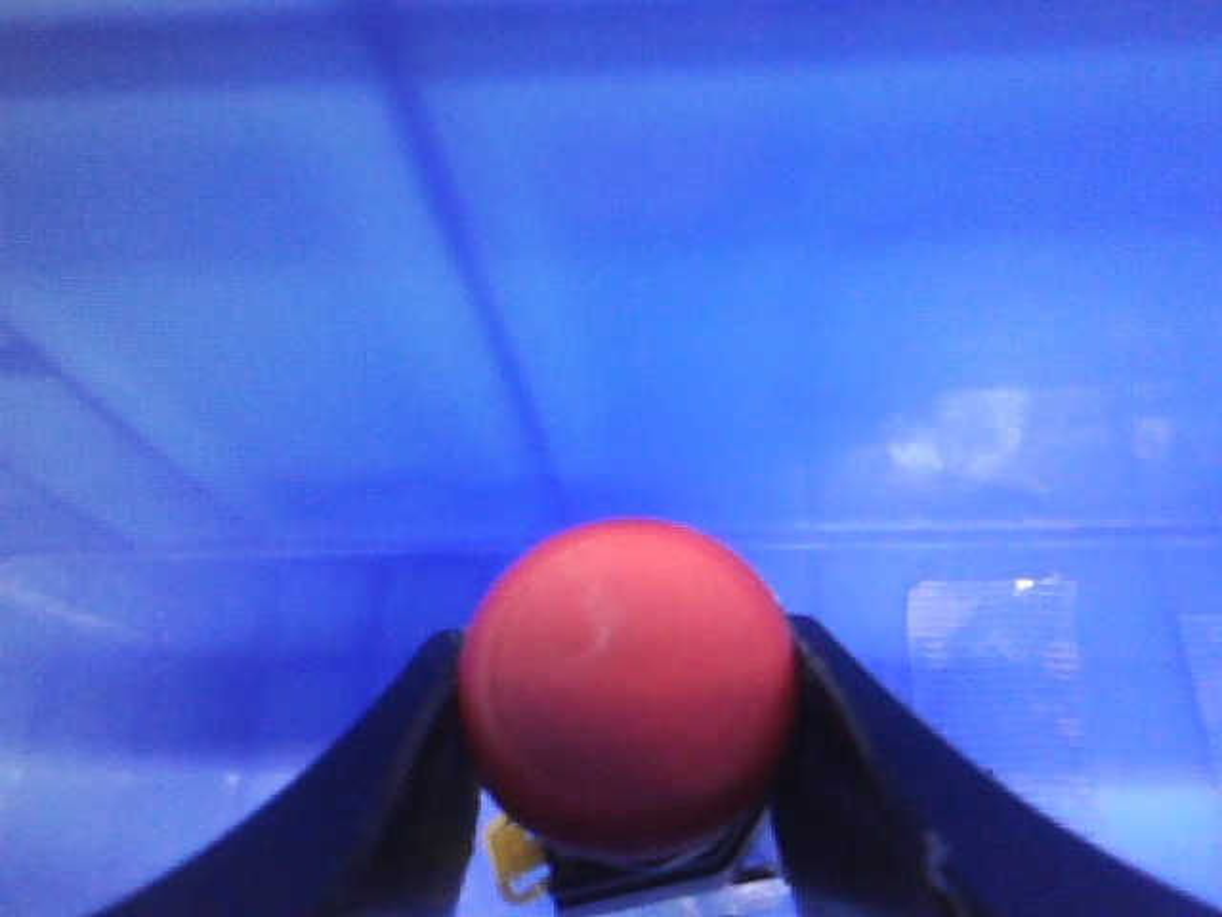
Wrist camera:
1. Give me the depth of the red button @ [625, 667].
94 mm, roughly.
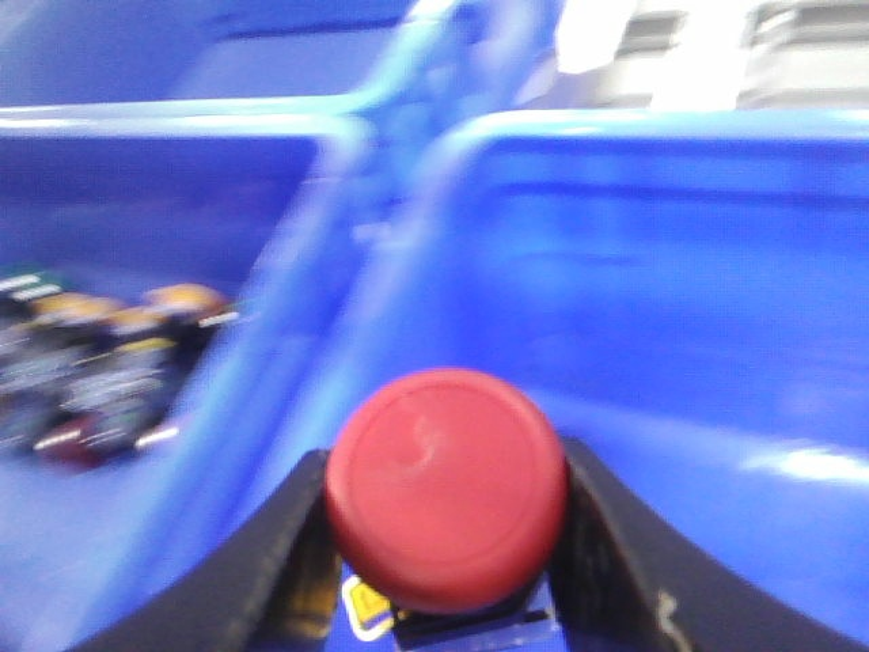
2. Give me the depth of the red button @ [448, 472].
95 mm, roughly.
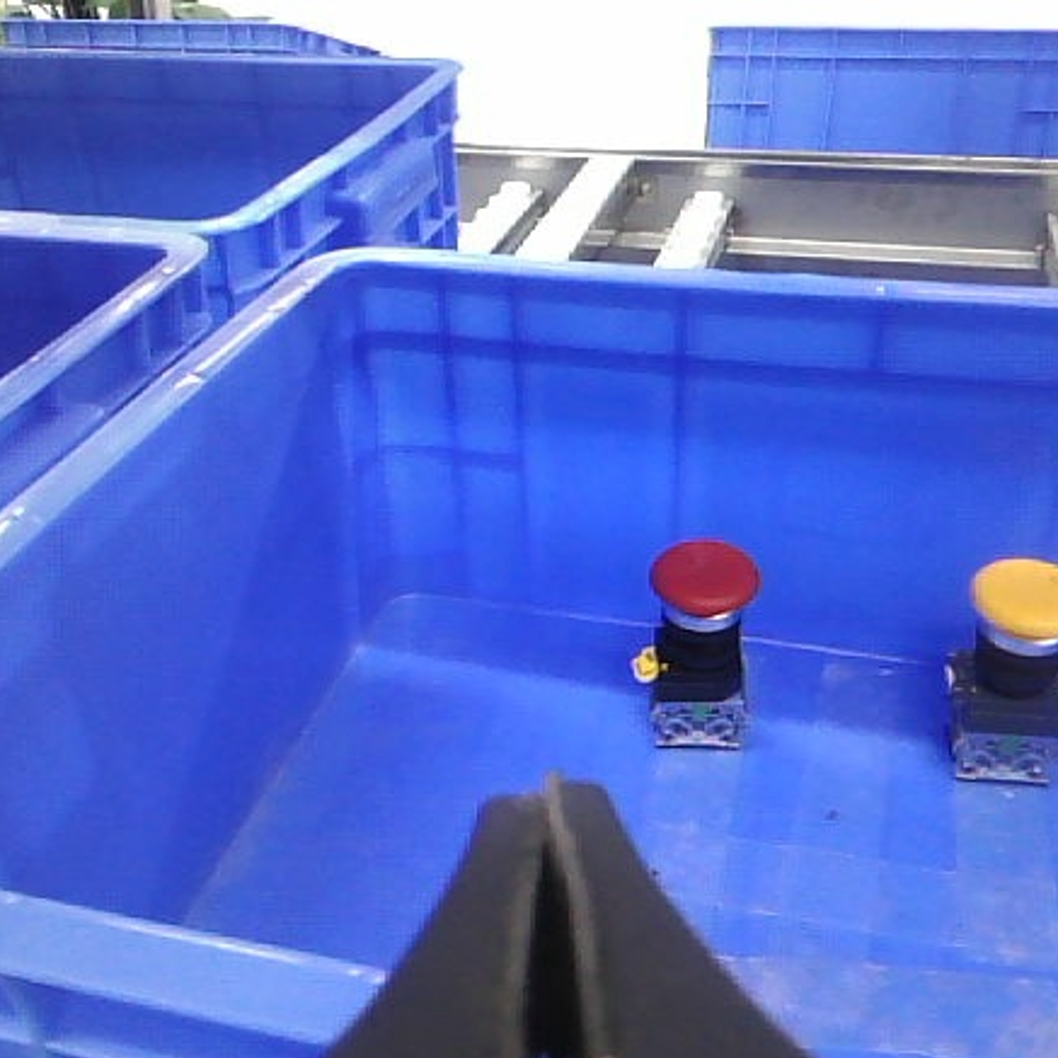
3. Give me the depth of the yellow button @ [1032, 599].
384 mm, roughly.
